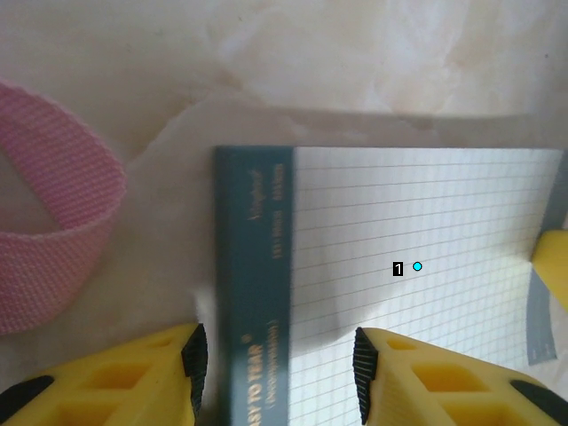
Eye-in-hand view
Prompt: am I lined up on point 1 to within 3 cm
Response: no

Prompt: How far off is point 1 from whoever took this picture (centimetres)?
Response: approximately 12.7 cm

